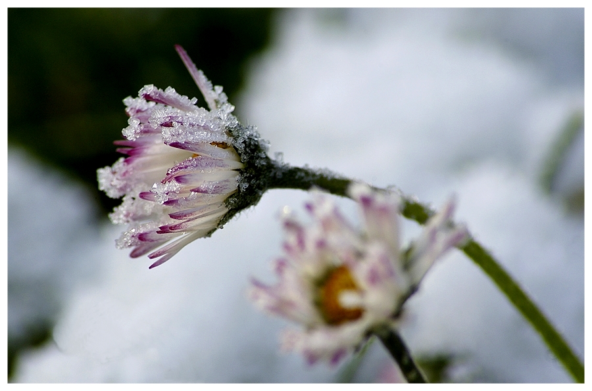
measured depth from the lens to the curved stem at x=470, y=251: 69 mm.
